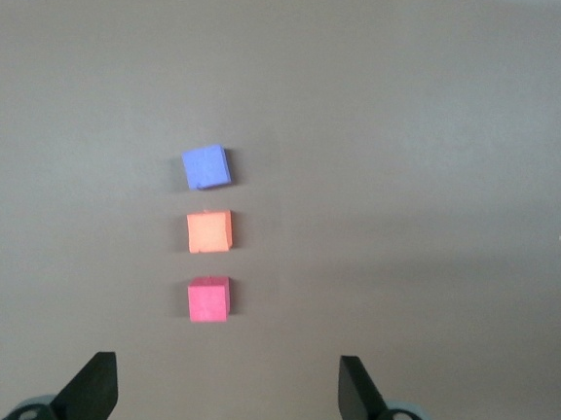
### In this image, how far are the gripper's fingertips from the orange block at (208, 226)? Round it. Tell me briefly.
Distance from the fingertips to the orange block at (208, 226): 0.44m.

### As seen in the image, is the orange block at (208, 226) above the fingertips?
Yes.

